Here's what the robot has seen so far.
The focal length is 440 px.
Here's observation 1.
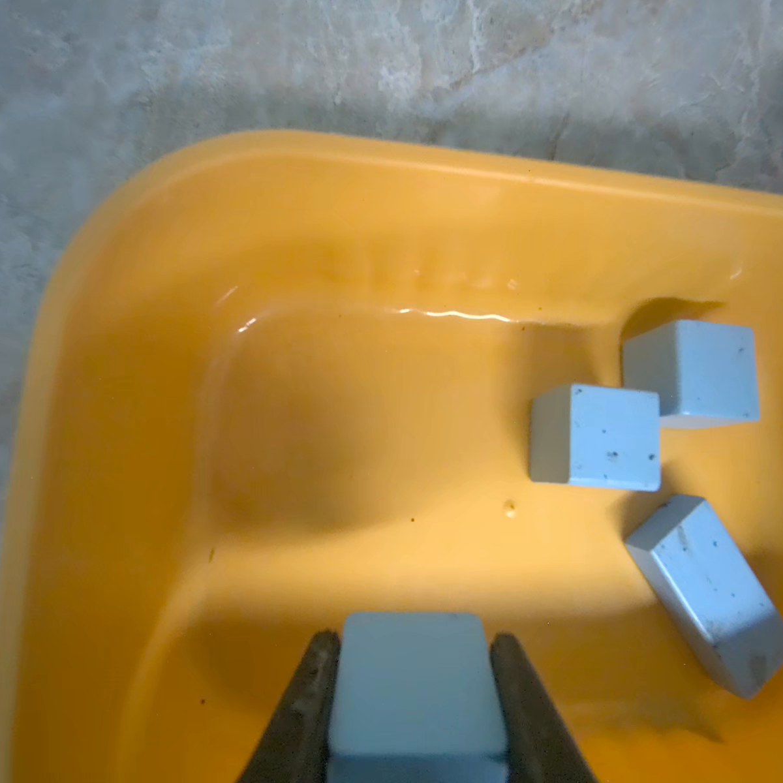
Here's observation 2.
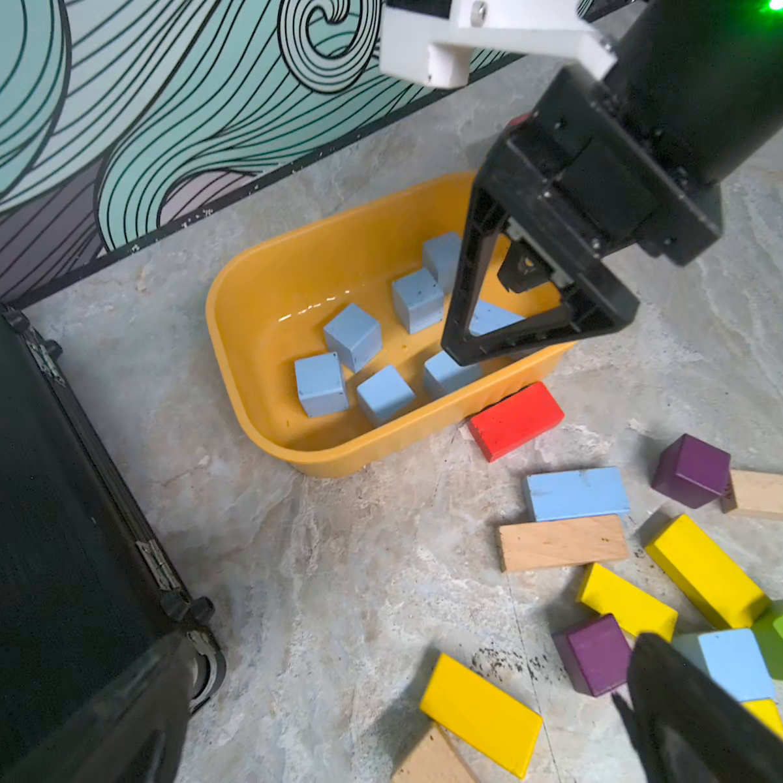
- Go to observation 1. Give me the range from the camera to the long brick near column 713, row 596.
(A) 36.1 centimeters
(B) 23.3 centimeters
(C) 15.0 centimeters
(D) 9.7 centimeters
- (C)
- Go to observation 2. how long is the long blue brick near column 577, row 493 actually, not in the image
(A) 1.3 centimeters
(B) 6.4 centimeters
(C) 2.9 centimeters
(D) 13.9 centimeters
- (B)
